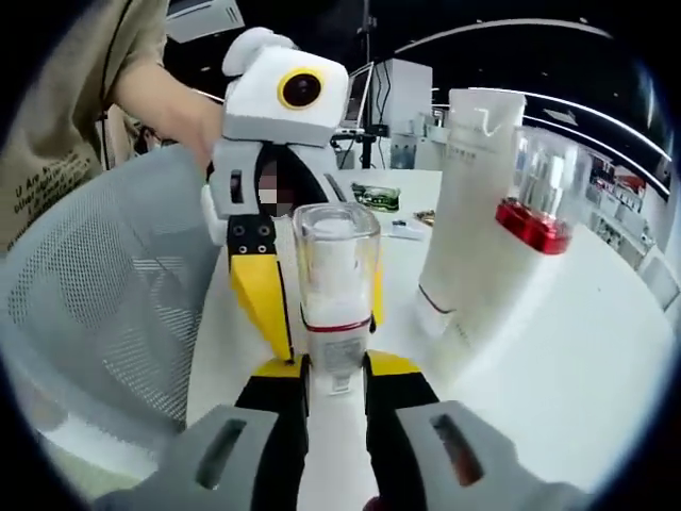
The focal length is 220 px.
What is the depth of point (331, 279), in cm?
7.2
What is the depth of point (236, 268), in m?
0.09
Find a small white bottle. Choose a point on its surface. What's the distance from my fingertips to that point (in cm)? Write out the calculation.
Where the fingertips would meet: pixel (356, 346), depth: about 12.8 cm
Small white bottle: pixel (336, 234), depth: about 6.9 cm
Forward = object depth - fingertip depth = 6.9 - 12.8 = -5.9 cm
Right of the fingertips: about -1.2 cm
Down from the fingertips: about -6.2 cm
Distance = sqrt(forward^2 + right^2 + down^2) = sqrt((-5.9)^2 + (-1.2)^2 + (-6.2)^2) = 8.6 cm
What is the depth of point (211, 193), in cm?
10.0
